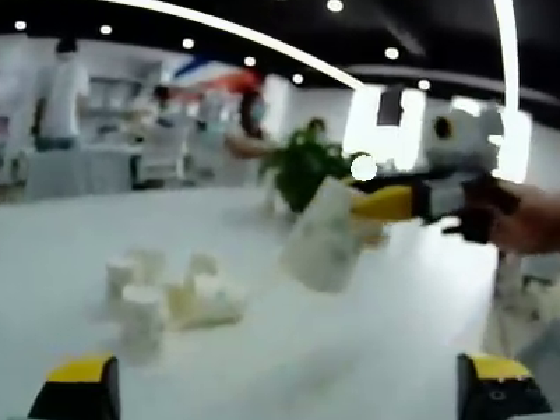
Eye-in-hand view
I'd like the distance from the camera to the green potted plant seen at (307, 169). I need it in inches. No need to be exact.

32

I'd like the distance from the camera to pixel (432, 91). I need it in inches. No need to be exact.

186

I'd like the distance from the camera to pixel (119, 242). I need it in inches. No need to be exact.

24

